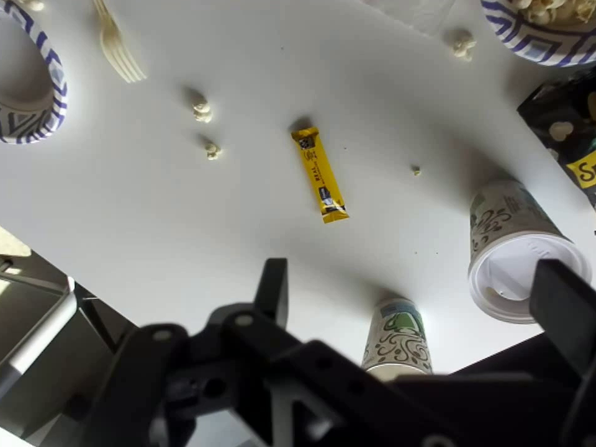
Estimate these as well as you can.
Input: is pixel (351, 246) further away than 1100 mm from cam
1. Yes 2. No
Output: 2
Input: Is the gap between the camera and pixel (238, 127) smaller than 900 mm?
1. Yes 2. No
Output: 1
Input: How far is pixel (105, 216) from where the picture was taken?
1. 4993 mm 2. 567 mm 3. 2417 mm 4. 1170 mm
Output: 2
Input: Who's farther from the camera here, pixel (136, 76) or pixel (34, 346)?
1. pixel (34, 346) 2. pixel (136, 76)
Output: 1
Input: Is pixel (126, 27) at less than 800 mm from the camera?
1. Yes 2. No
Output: 1
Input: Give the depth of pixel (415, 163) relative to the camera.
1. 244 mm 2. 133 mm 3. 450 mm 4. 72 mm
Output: 3
